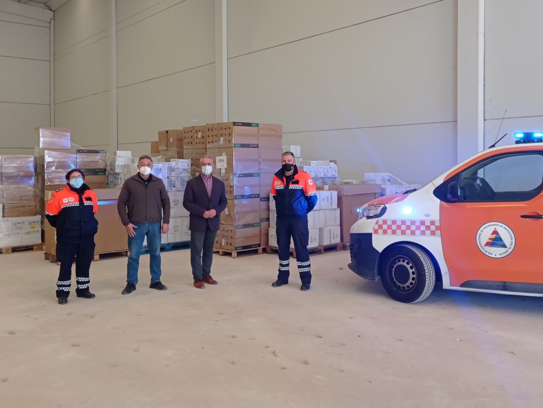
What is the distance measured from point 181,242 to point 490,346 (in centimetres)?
665

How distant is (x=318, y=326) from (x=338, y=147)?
6.83 m

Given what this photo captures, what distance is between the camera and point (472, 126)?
29.1 ft

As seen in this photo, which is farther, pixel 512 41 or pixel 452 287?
pixel 512 41

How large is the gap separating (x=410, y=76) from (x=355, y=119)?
152cm

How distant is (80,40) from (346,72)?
1492 cm

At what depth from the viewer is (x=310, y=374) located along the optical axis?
12.6 ft

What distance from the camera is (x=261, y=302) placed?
5956mm

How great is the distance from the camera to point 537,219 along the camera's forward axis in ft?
16.7

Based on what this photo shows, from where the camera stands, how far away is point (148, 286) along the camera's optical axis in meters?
6.82

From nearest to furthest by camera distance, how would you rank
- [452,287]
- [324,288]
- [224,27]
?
[452,287] < [324,288] < [224,27]

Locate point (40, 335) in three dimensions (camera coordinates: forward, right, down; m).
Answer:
(4.80, -2.22, 1.27)

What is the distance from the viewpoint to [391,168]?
408 inches

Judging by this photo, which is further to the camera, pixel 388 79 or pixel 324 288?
pixel 388 79

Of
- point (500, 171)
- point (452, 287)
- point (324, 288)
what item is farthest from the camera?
point (500, 171)

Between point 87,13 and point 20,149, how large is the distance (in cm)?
691

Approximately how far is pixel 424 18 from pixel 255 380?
8.26 m

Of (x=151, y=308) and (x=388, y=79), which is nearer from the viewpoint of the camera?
(x=151, y=308)

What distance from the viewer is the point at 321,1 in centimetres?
1151

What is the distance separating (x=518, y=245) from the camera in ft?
16.9

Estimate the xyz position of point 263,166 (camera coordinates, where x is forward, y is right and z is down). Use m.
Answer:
(9.37, -0.14, -0.69)

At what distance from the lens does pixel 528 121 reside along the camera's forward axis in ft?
27.3

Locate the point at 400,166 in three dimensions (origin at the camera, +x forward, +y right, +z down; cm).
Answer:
(1018, 260, -76)
